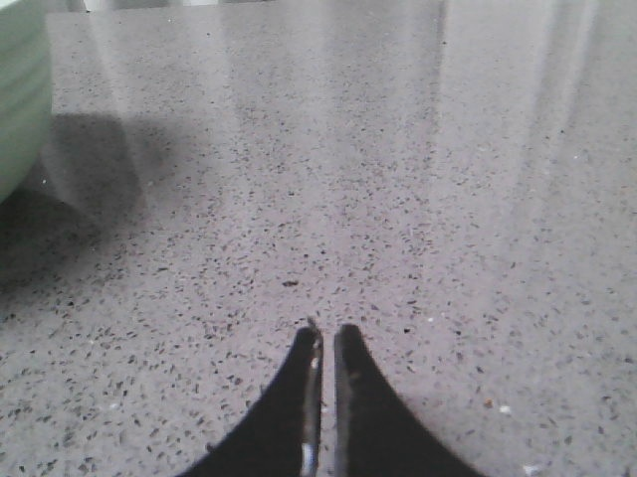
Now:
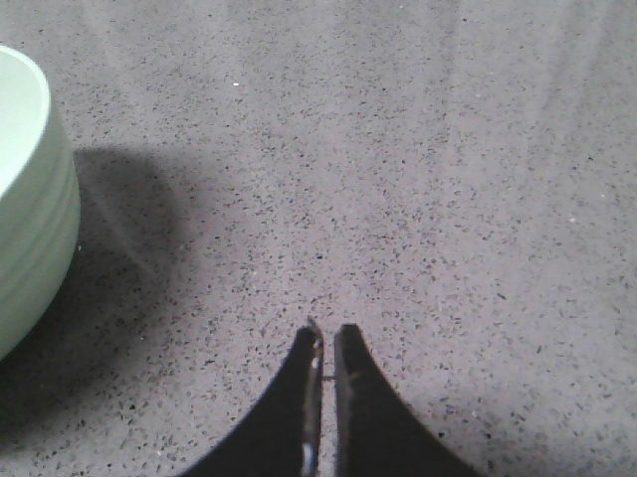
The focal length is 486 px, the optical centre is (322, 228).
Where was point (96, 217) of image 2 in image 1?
[66, 160]
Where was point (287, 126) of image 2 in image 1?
[270, 104]
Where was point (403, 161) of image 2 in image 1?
[382, 130]
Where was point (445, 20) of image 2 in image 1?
[427, 42]
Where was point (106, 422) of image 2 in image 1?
[38, 316]
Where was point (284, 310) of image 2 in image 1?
[248, 232]
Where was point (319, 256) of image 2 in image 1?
[291, 194]
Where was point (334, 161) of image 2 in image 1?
[314, 128]
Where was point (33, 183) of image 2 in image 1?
[2, 35]
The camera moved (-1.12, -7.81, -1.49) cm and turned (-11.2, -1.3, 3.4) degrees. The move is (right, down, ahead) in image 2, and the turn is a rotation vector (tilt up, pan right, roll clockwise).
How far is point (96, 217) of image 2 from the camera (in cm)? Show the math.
Match in image 1: (66, 160)
Lens distortion: small
Corrected for the turn = (66, 160) rotated by (11.2, 1.3, -3.4) degrees = (62, 77)
Disparity in y = 77 − 217 = -140 px
Pixels from centre = 77 − 228 = -151 px
Depth = (focal length × move down − pixels from centre × move ahead) / disparity = (486 × (-7.81) − (-151) × (-1.49)) / (-140) = (-3795.66 − 224.99) / (-140) = -4020.65 / (-140) = 28.7 cm
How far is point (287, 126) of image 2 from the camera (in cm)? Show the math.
Match in image 1: (270, 104)
Lens distortion: small
Corrected for the turn = (270, 104) rotated by (11.2, 1.3, -3.4) degrees = (267, 0)
Disparity in y = 0 − 126 = -126 px
Pixels from centre = 0 − 228 = -228 px
Depth = (focal length × move down − pixels from centre × move ahead) / disparity = (486 × (-7.81) − (-228) × (-1.49)) / (-126) = (-3795.66 − 339.72) / (-126) = -4135.38 / (-126) = 32.8 cm
